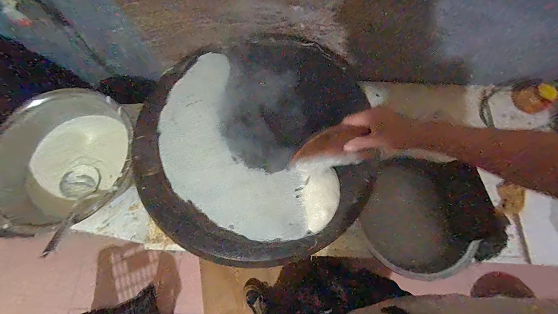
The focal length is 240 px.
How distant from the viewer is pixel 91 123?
2.688 ft

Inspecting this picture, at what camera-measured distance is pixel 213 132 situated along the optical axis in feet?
1.736

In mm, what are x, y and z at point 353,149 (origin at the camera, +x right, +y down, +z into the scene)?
(135, -13, 431)

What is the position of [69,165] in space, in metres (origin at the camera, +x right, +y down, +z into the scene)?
(-0.658, 0.028, 0.750)

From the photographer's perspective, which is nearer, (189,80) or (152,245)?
(189,80)

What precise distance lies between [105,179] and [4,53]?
444mm

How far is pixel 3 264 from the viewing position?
962 millimetres

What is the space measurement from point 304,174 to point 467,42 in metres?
0.417

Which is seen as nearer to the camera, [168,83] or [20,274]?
[168,83]

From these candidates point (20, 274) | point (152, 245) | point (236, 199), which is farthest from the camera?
point (20, 274)

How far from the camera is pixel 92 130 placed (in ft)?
2.657

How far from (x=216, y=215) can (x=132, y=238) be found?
43.2 centimetres

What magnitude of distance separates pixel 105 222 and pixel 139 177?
403mm

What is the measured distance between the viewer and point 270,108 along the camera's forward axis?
0.540 metres

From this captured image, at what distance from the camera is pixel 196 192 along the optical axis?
489mm

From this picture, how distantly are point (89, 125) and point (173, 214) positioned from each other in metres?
0.595

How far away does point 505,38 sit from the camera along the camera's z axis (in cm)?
40.5

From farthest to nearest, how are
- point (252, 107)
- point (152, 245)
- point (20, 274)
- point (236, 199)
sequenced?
point (20, 274), point (152, 245), point (252, 107), point (236, 199)

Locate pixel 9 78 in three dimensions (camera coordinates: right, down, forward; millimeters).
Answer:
(-799, -234, 707)

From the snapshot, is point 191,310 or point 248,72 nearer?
point 248,72

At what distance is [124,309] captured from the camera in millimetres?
1008

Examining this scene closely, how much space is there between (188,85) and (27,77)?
59.7cm

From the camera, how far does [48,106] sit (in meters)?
0.782
